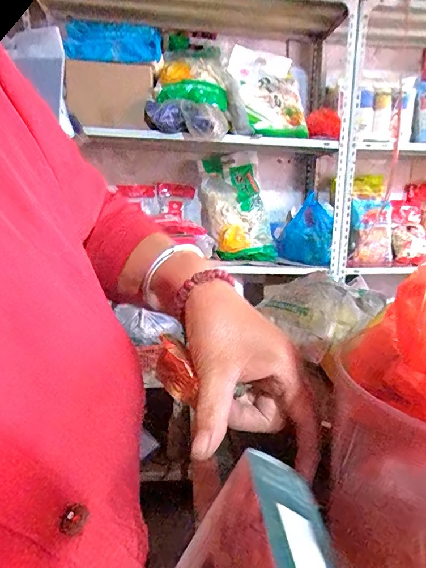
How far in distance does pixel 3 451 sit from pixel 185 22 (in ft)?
5.111

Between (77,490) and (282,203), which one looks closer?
(77,490)

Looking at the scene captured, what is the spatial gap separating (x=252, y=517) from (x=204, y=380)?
0.086 m

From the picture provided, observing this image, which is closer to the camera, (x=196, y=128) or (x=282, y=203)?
(x=196, y=128)

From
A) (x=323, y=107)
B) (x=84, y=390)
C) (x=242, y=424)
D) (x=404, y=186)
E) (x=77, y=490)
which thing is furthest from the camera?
(x=404, y=186)

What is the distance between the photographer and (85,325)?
22.5cm

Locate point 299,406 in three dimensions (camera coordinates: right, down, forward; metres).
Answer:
(0.059, 0.083, 0.259)

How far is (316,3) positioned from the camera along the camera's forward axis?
3.699ft

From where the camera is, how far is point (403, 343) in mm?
199

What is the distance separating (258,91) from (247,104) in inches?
2.50

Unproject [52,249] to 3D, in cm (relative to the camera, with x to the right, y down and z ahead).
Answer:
(-9.4, -2.0, 22.3)

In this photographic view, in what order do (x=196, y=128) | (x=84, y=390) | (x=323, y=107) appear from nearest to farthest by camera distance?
(x=84, y=390) < (x=196, y=128) < (x=323, y=107)

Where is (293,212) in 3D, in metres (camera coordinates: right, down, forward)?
(0.349, -0.312, 1.662)

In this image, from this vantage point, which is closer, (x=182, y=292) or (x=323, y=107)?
(x=182, y=292)

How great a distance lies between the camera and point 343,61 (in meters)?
1.309

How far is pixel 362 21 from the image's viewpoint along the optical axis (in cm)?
114.2

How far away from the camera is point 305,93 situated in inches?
57.93

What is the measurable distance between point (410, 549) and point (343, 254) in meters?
1.291

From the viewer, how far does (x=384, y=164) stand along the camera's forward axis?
161.3 centimetres

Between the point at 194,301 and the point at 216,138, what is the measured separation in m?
0.973

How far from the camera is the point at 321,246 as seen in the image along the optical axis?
1.433 meters

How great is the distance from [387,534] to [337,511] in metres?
0.029

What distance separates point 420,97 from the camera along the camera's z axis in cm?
151.4
